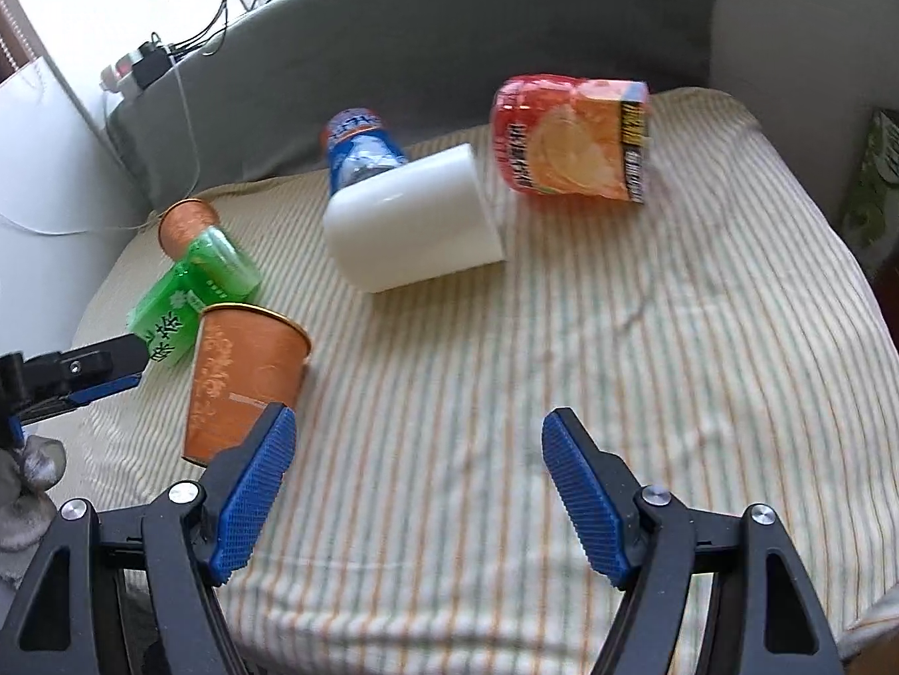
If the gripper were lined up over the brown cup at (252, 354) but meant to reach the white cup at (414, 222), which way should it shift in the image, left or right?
Right
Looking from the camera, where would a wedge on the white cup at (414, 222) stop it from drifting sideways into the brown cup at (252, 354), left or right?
Left
